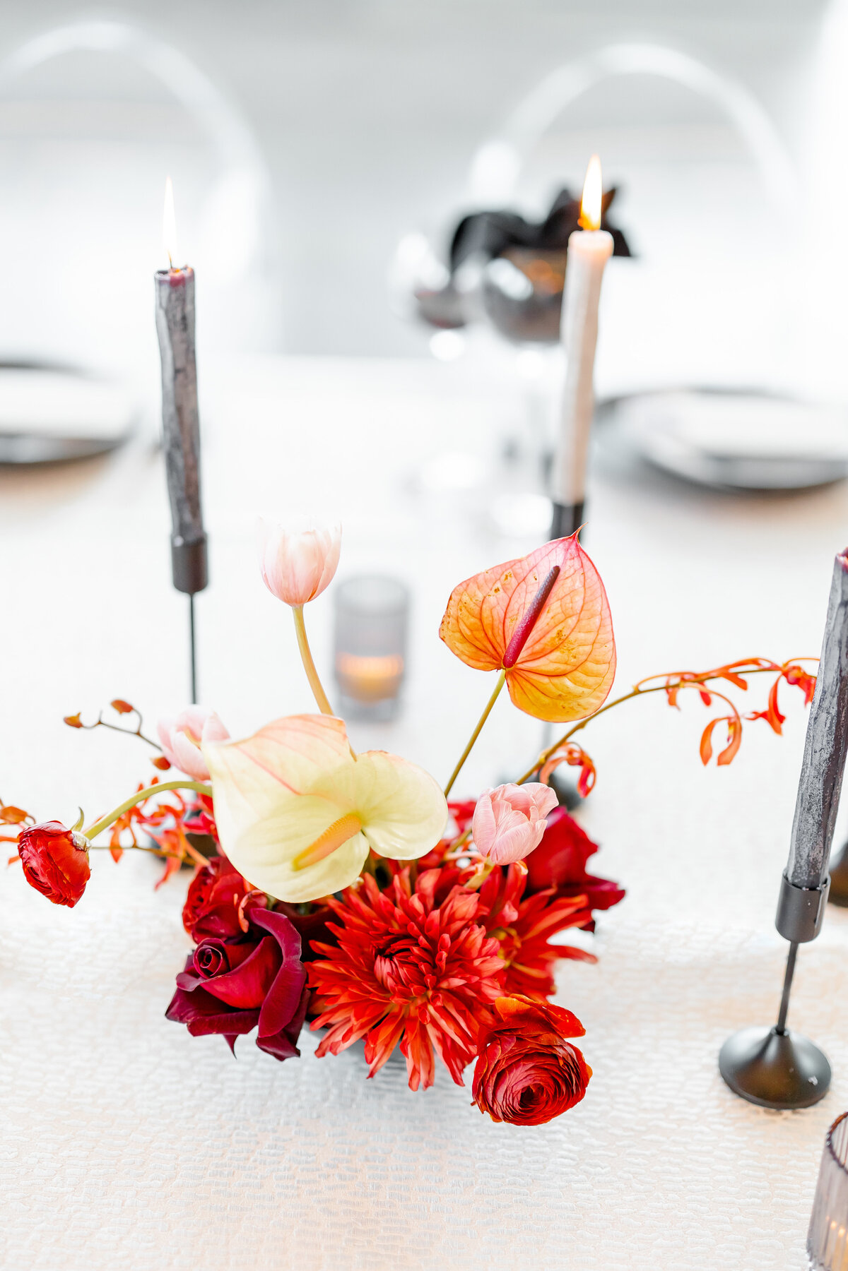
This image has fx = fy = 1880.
| the red dahlia flower at (405, 975) depth | 91.7 centimetres |
| the black candle holder at (779, 1048) compared to the point at (64, 773), nearer | the black candle holder at (779, 1048) |
| the point at (114, 766) range from camera | 126.6 centimetres |
| viewer distance to the point at (66, 880) | 89.1 centimetres |
